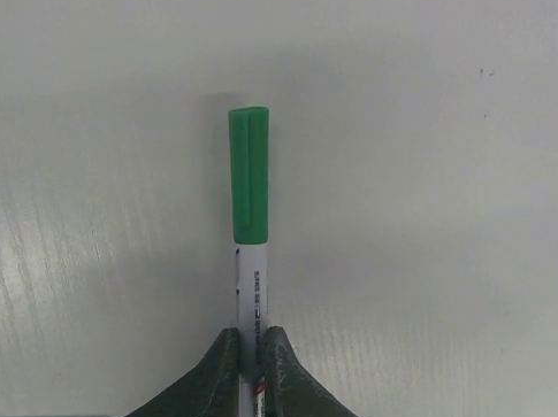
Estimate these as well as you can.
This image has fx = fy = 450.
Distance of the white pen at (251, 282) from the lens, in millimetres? I'd estimate 137 mm.
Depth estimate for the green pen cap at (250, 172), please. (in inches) About 5.1 in from the camera.
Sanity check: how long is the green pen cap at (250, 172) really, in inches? I'd put the green pen cap at (250, 172) at 1.5 in.
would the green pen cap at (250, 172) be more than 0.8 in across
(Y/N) N.
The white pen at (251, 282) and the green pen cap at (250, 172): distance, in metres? Just about 0.033 m.
